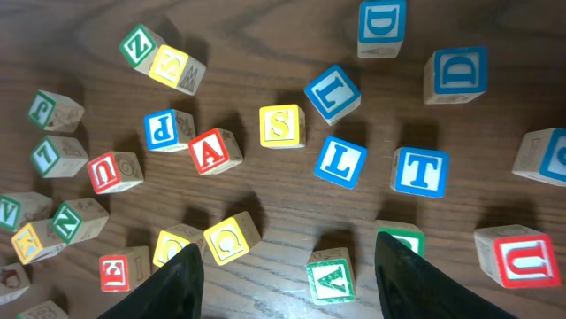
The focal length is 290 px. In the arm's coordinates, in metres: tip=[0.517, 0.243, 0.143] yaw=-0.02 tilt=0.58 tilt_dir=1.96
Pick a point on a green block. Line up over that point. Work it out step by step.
Green block: pixel (331, 282)
Where the gripper would land: (324, 219)
Offset right in the image ≈ 0.008 m
Offset up in the image ≈ -0.040 m
Image right, in the arm's axes = (cos(yaw), sin(yaw)) = (cos(-0.02), sin(-0.02)) = (1.000, -0.020)
Image up, in the arm's axes = (-sin(yaw), cos(yaw)) = (0.020, 1.000)
Move = offset right × image right + offset up × image up = 0.008 × (1.000, -0.020) + (-0.040) × (0.020, 1.000) = (0.007, -0.040) m
Goal = tip + move = (0.517, 0.243) + (0.007, -0.040) = (0.524, 0.203) m
Length of the move = √(0.007² + (-0.040)²) = 0.041 m
Lined up before moving (within 0.02 m)? 0.041 ≥ 0.02, so no
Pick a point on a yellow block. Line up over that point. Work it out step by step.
Yellow block: pixel (172, 58)
Where the gripper would land: (324, 219)
Offset right in the image ≈ -0.122 m
Offset up in the image ≈ 0.131 m
Image right, in the arm's axes = (cos(yaw), sin(yaw)) = (cos(-0.02), sin(-0.02)) = (1.000, -0.020)
Image up, in the arm's axes = (-sin(yaw), cos(yaw)) = (0.020, 1.000)
Move = offset right × image right + offset up × image up = -0.122 × (1.000, -0.020) + 0.131 × (0.020, 1.000) = (-0.119, 0.133) m
Goal = tip + move = (0.517, 0.243) + (-0.119, 0.133) = (0.398, 0.376) m
Length of the move = √((-0.119)² + 0.133²) = 0.178 m
Lined up before moving (within 0.02 m)? 0.178 ≥ 0.02, so no
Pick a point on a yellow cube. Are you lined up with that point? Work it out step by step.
Yellow cube: pixel (281, 118)
Where the gripper would land: (324, 219)
Offset right in the image ≈ -0.028 m
Offset up in the image ≈ 0.076 m
Image right, in the arm's axes = (cos(yaw), sin(yaw)) = (cos(-0.02), sin(-0.02)) = (1.000, -0.020)
Image up, in the arm's axes = (-sin(yaw), cos(yaw)) = (0.020, 1.000)
Move = offset right × image right + offset up × image up = -0.028 × (1.000, -0.020) + 0.076 × (0.020, 1.000) = (-0.026, 0.077) m
Goal = tip + move = (0.517, 0.243) + (-0.026, 0.077) = (0.491, 0.320) m
Length of the move = √((-0.026)² + 0.077²) = 0.081 m
Lined up (within 0.02 m)? 0.081 ≥ 0.02, so no
